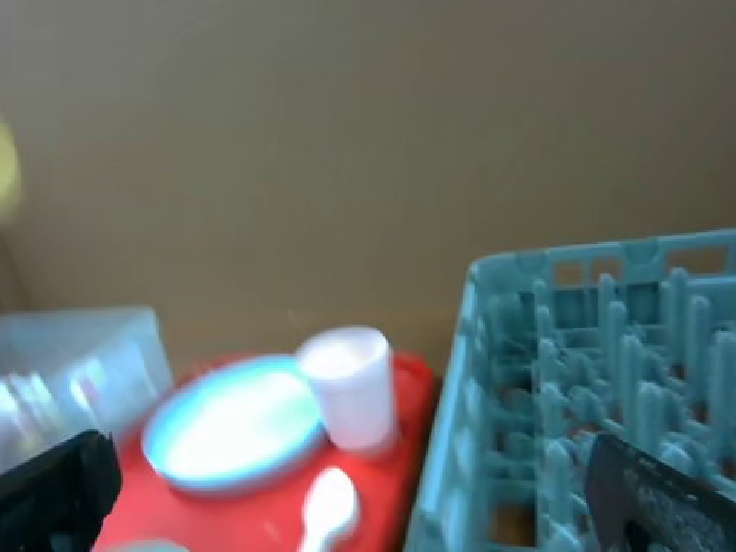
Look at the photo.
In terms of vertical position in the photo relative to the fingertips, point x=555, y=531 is further down.
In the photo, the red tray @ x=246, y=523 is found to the left of the gripper.
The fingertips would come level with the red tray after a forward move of 18.3 centimetres.
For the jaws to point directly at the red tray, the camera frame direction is down.
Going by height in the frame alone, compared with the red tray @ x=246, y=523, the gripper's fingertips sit higher.
